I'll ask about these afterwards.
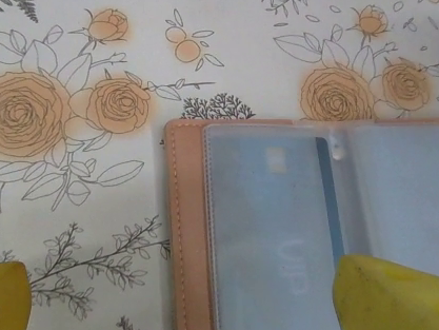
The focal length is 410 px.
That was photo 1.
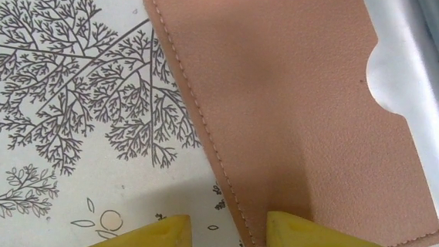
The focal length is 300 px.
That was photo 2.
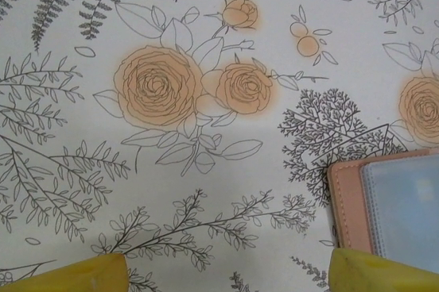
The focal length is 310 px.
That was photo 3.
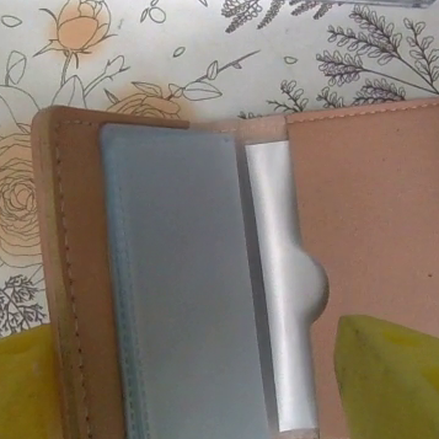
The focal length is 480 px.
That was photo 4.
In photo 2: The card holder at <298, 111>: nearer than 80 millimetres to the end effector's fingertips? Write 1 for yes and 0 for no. 1
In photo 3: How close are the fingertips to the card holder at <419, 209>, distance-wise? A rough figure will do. 108 millimetres
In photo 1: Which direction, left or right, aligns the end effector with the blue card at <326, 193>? Right
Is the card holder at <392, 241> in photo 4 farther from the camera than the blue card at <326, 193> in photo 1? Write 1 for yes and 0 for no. 0
